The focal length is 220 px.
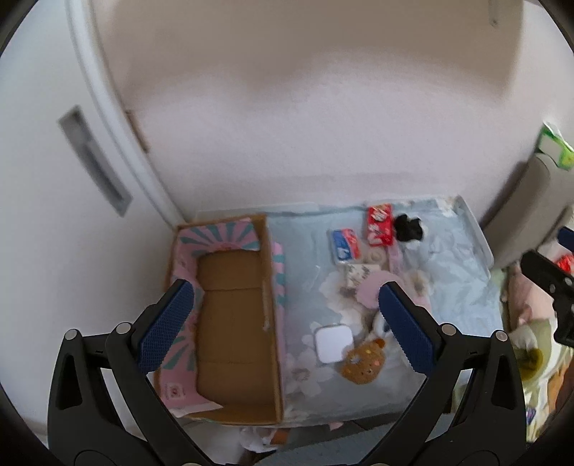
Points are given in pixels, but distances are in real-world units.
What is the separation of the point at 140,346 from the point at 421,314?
0.113 metres

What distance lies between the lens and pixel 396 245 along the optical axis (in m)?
0.434

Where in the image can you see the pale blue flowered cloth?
(456, 287)

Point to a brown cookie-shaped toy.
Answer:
[363,364]

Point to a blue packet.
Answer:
[345, 246]

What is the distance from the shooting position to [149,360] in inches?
2.49

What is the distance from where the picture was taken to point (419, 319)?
74 mm

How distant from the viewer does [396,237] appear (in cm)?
44.2

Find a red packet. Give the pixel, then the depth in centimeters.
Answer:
[379,224], 45.7 centimeters

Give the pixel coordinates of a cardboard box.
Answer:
(233, 323)

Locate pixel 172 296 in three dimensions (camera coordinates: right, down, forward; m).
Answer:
(-0.053, 0.027, 0.091)

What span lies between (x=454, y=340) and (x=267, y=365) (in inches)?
13.65

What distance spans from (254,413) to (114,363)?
0.320 metres

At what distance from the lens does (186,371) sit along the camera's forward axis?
316mm

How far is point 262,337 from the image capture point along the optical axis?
0.369 meters

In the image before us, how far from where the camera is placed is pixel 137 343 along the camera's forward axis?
61 millimetres

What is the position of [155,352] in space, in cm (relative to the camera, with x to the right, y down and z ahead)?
(-5.2, 4.6, 6.9)

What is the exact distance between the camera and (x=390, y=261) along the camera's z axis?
41.7cm
